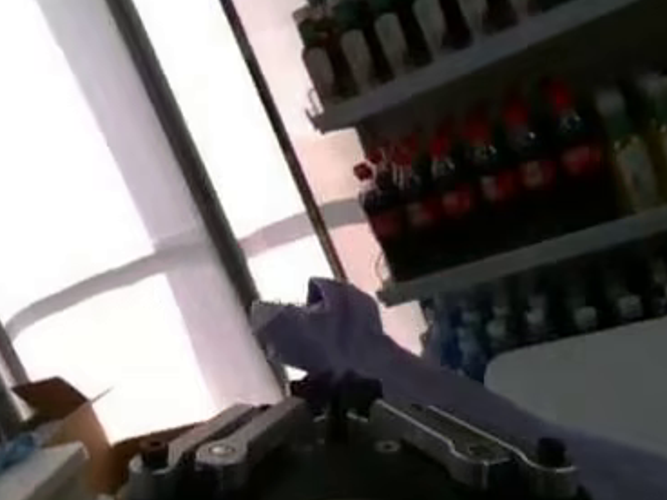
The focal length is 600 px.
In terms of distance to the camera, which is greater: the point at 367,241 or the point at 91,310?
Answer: the point at 91,310
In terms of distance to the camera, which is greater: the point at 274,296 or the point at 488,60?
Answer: the point at 274,296
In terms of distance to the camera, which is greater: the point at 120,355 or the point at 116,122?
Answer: the point at 120,355
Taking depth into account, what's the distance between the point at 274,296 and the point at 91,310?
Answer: 0.79 m
